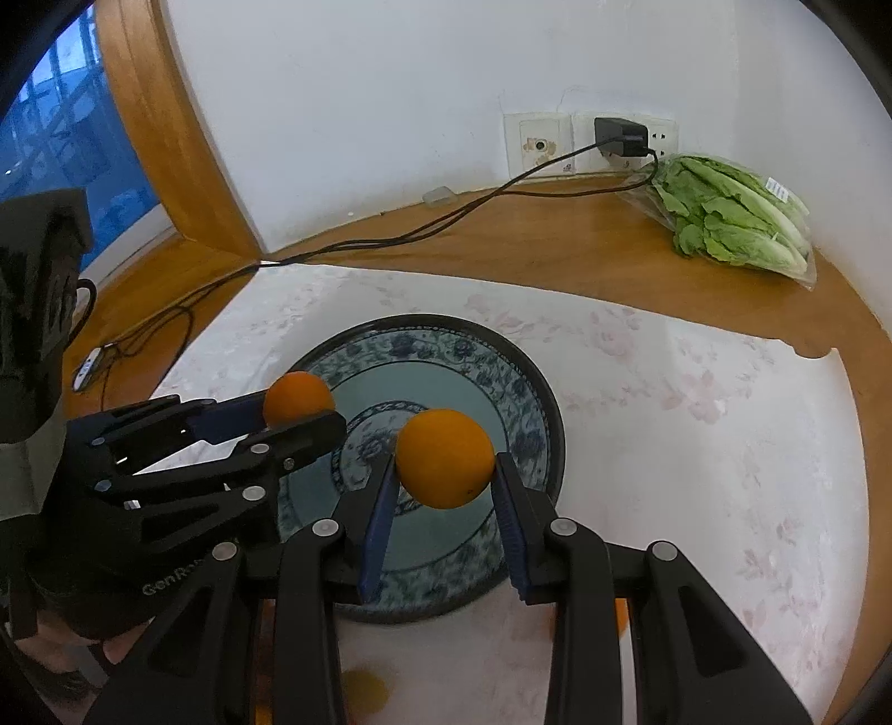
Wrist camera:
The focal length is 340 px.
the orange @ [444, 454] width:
3.2 centimetres
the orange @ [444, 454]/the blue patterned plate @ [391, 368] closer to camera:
The orange
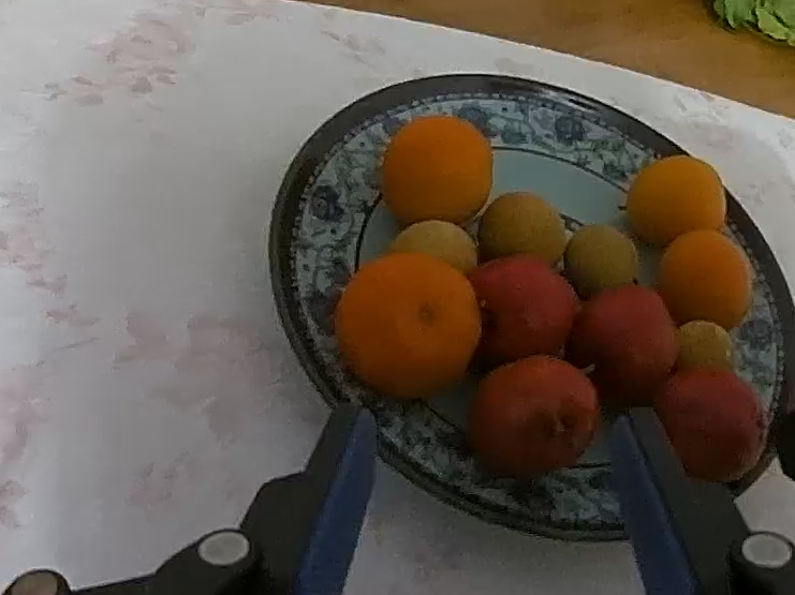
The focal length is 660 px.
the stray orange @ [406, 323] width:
3.5 centimetres
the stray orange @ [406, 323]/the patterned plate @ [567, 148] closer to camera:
The stray orange
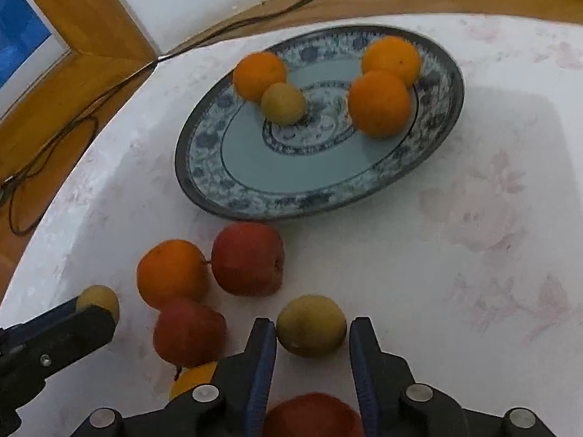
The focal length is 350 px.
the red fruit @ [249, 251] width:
3.1 centimetres
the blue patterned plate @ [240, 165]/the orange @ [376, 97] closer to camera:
The orange
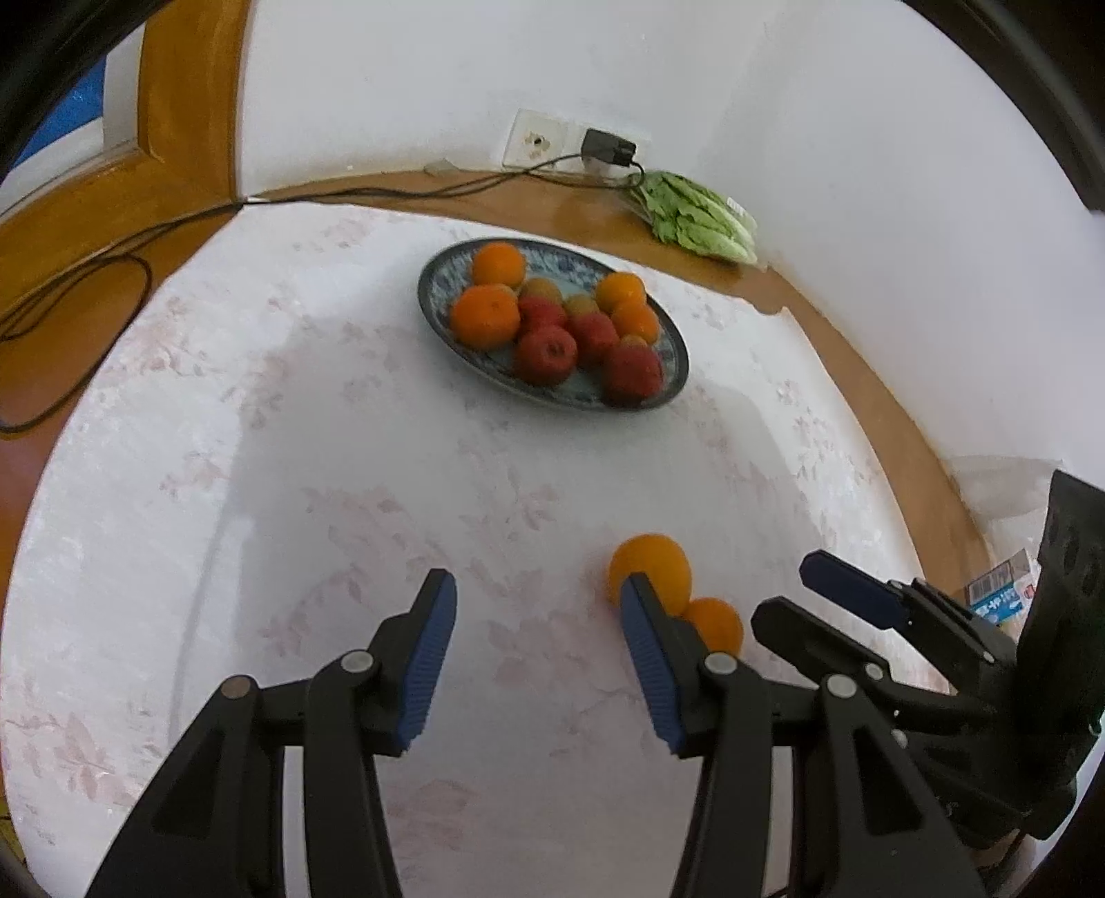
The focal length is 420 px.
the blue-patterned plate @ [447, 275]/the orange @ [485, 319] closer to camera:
The orange
